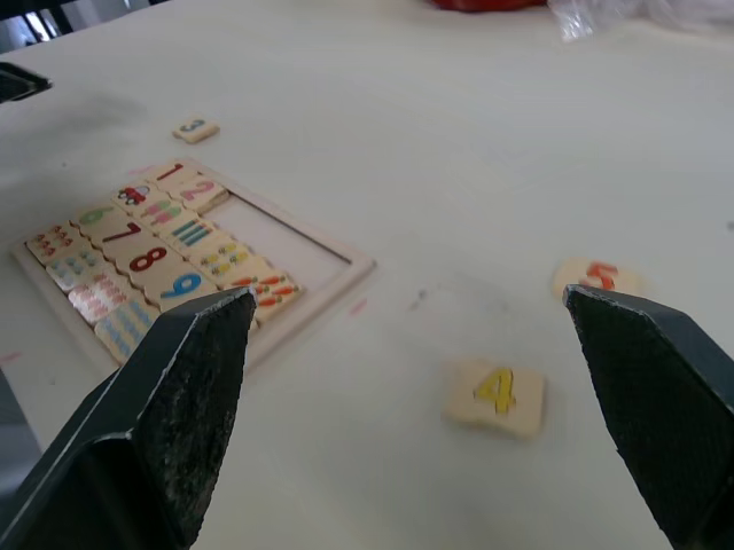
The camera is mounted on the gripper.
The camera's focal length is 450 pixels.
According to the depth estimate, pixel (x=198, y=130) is 368 millimeters from the camera.
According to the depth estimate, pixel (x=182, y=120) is 385 millimeters from the camera.
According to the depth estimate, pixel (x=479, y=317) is 199 millimeters from the camera.
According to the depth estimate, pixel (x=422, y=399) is 174 millimeters from the camera.
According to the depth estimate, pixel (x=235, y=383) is 88 millimeters from the camera.
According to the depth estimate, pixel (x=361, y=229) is 252 millimeters from the camera.
